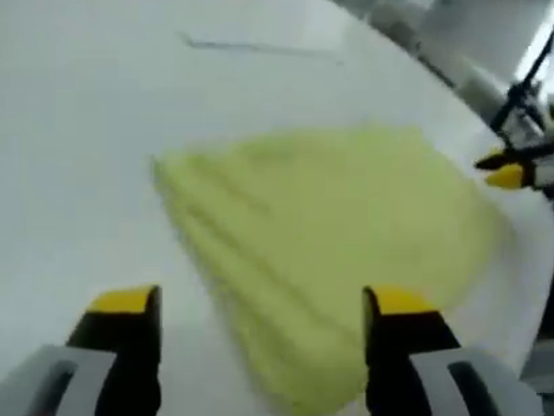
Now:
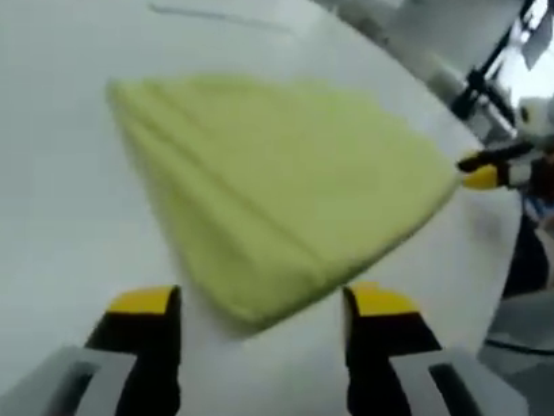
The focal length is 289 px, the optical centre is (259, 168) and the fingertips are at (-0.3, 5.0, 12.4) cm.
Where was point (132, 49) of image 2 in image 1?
[169, 104]
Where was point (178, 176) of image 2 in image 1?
[224, 268]
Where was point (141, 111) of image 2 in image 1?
[188, 197]
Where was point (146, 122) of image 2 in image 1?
[193, 209]
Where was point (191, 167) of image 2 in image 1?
[236, 254]
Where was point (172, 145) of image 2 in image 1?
[216, 231]
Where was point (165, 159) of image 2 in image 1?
[212, 249]
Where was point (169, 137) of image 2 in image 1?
[214, 222]
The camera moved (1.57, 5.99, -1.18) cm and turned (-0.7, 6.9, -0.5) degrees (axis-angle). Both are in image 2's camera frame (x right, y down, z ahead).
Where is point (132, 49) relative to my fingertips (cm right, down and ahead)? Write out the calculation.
In image 1: (169, 104)
Lens distortion: too large to triangulate
Depth by eye ~ 27.3 cm
Right of the camera ~ -13.9 cm
Down from the camera ~ -12.9 cm
From the fingertips = (right, down, depth) - fingertips = (-13.9, -12.9, 27.3) - (-0.3, 5.0, 12.4) = (-13.6, -17.9, 14.9) cm
Is that point where the fingertips would close? no
